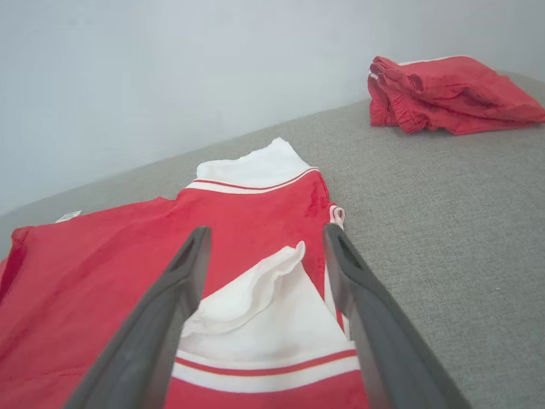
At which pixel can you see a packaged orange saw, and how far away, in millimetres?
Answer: I can't answer that: there isn't a packaged orange saw in the photo.
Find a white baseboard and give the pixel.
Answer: The camera can't see the white baseboard from here.
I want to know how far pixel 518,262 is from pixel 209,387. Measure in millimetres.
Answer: Around 218 millimetres, point to point.
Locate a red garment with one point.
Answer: 100,267
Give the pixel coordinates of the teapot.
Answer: I'd need a view that shows the teapot, and this one doesn't.
